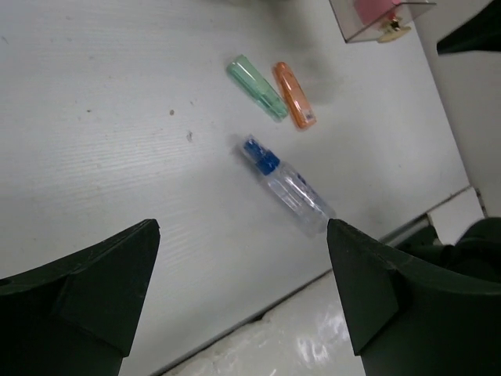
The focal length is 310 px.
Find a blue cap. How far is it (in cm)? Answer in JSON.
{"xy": [261, 157], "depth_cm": 31.0}
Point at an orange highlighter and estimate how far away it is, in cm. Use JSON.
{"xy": [300, 107], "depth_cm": 36.6}
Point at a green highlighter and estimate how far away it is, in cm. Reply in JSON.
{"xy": [240, 70], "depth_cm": 32.9}
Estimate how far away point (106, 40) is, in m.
0.269
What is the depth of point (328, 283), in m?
0.349
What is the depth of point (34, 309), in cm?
6.6
